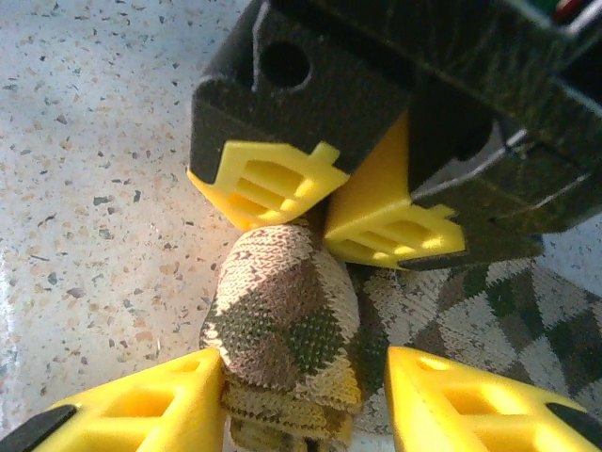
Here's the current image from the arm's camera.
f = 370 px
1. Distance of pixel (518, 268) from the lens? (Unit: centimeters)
14 cm
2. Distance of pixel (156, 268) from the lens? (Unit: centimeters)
11 cm
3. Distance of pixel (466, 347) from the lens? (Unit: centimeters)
12 cm
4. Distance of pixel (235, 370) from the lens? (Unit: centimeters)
8 cm
